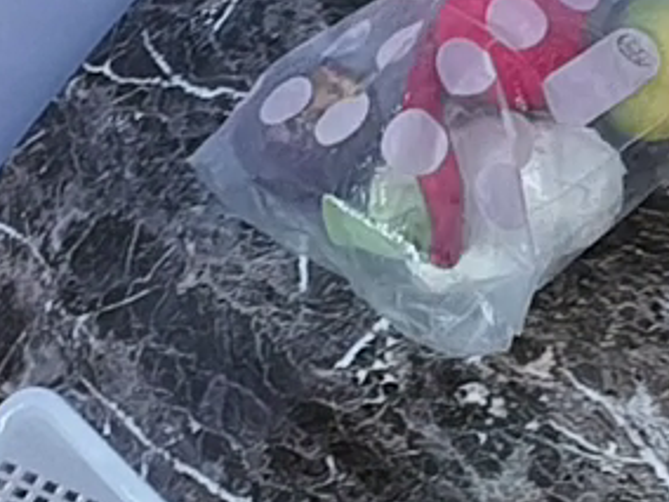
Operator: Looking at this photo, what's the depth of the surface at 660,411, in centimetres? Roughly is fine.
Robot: 34 cm
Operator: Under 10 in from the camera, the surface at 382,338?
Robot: no
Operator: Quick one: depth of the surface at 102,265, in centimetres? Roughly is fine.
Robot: 56 cm
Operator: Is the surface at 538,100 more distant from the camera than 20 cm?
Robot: yes
